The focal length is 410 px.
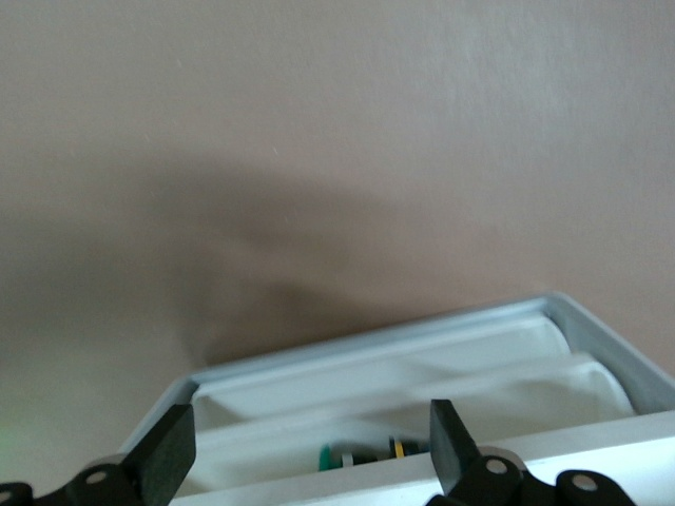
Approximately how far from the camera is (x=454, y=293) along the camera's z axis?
0.28 meters

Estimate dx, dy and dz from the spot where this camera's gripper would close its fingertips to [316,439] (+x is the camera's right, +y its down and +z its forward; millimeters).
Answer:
(-2, 32, 46)

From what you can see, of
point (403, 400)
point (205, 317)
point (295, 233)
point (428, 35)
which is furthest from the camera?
point (205, 317)

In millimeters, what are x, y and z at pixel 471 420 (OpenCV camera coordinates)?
(63, 78, 196)

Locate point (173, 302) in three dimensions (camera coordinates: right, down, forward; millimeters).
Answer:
(-123, 33, 299)

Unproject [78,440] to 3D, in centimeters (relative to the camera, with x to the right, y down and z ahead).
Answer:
(-22.6, 15.7, 34.9)

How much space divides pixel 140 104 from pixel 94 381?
22.1cm

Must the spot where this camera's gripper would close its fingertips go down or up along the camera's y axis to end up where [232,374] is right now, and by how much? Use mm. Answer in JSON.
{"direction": "down", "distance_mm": 22}

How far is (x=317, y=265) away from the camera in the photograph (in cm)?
28.0

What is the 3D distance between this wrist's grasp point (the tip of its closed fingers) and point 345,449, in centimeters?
5.8

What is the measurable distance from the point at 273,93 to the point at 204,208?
0.09 meters

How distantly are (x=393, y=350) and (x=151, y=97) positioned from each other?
22.4cm

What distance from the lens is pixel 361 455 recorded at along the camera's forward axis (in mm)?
207

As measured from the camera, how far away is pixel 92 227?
0.29 metres

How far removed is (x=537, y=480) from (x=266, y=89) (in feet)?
0.77

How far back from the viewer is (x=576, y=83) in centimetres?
23.1

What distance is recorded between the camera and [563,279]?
0.27 m

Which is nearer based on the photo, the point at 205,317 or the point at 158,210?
the point at 158,210

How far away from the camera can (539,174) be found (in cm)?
24.8

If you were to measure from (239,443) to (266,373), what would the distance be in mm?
71

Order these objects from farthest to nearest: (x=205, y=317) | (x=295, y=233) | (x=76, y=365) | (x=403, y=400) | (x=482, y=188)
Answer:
1. (x=76, y=365)
2. (x=205, y=317)
3. (x=295, y=233)
4. (x=482, y=188)
5. (x=403, y=400)

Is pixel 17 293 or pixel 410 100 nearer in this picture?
pixel 410 100

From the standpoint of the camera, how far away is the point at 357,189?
0.858ft

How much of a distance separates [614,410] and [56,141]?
1.155ft

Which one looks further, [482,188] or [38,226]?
[38,226]

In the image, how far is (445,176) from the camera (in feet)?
0.83

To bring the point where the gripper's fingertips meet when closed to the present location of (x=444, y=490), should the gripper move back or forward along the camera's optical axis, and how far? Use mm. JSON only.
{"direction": "back", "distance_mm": 36}
